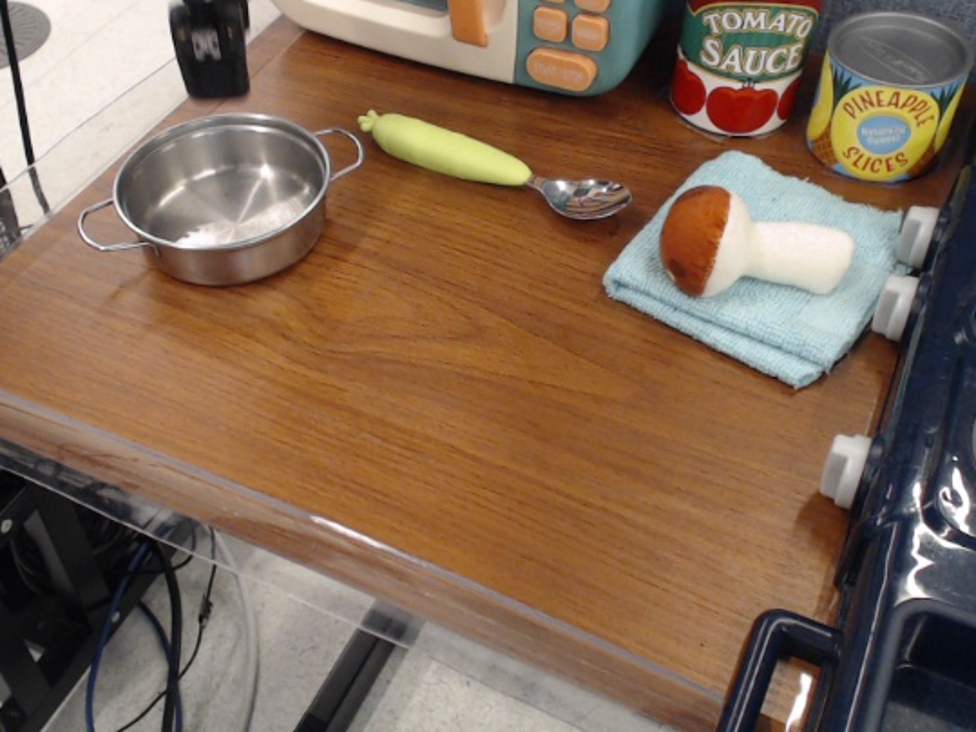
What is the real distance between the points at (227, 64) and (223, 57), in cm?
0.4
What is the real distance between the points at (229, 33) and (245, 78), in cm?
2.6
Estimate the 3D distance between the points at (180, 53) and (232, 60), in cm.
2.5
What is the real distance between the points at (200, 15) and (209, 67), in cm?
3.9
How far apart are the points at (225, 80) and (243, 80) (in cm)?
1.0
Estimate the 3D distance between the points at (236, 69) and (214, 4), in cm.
3.3
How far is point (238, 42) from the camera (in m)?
0.463
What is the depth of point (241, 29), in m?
0.460
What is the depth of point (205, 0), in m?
0.440
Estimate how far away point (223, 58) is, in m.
0.478
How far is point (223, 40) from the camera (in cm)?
46.1
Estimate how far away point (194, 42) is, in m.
0.450
